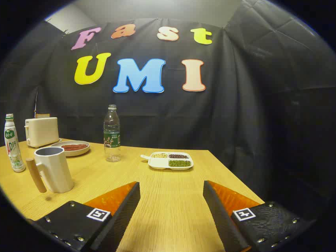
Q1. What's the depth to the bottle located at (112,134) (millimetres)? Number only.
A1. 410

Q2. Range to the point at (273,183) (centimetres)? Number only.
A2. 52.6

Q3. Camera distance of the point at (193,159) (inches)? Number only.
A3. 17.9

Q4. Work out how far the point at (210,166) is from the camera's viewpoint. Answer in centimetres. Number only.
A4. 38.8

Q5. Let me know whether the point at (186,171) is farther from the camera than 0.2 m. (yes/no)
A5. yes

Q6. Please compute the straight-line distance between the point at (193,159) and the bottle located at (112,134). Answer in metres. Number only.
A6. 0.308

